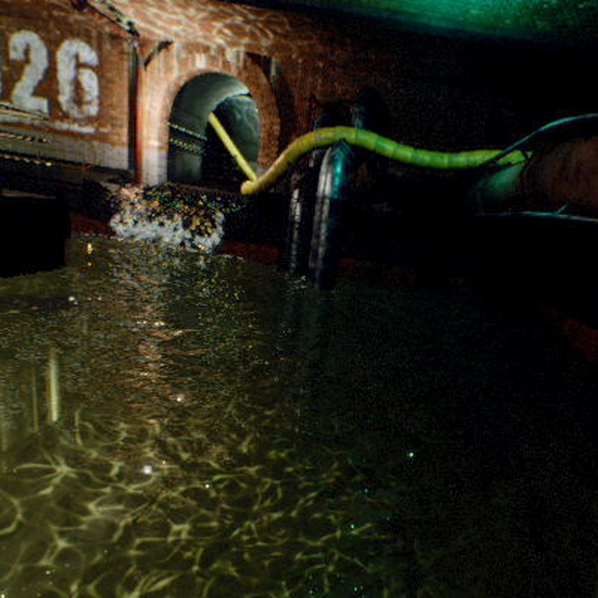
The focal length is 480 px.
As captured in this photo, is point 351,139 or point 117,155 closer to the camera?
point 351,139

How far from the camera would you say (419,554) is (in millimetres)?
7895

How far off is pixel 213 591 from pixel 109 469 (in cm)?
370

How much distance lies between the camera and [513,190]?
755 cm

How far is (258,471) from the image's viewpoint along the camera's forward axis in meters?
10.7

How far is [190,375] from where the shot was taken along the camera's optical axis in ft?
47.2

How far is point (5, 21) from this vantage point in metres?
16.8

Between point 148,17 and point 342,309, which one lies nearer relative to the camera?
point 342,309

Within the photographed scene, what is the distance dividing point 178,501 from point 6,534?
8.82ft

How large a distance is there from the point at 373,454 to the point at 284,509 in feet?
10.3

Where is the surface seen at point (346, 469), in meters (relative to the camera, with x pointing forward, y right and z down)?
(11.06, 1.16, 4.14)

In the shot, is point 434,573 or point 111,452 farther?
point 111,452

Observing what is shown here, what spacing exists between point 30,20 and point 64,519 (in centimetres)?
1501

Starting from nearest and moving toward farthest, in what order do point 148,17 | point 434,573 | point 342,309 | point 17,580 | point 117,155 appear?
point 17,580
point 434,573
point 342,309
point 148,17
point 117,155

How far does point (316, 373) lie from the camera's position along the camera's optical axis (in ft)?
37.1

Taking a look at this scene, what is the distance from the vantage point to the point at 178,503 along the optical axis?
9.13 meters

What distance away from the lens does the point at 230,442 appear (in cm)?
1172

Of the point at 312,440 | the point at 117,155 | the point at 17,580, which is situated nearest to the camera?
the point at 17,580

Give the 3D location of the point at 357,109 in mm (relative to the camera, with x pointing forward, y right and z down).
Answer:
(14005, 1722, -5171)

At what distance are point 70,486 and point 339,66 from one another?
1288 cm

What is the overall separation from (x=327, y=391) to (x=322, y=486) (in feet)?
12.8

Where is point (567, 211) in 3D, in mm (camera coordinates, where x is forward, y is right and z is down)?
(5666, 3320, -1071)

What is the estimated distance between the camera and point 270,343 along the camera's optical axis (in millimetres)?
13304
